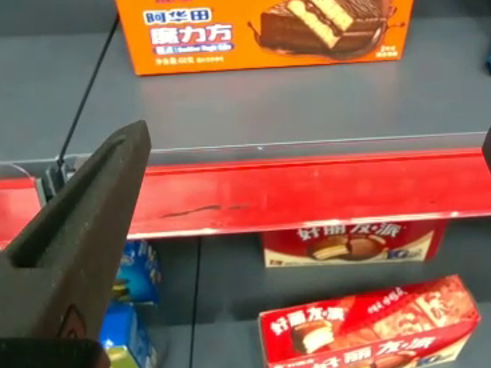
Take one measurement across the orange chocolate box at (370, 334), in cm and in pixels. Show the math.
Actual span ≈ 23.6 cm
Edges: (266, 355), (478, 314)
Span in pixels = √((478 - 266)² + (355 - 314)²) = 216 px
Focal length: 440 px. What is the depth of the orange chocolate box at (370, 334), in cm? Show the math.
Depth = focal length · actual span / span in pixels = 440 · 23.6 / 216 = 48.1 cm
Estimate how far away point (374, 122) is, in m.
0.254
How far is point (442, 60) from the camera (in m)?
0.303
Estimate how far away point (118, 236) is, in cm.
10.1
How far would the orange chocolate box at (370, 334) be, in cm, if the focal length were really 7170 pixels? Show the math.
Depth = focal length · actual span / span in pixels = 7170 · 23.6 / 216 = 783.4 cm
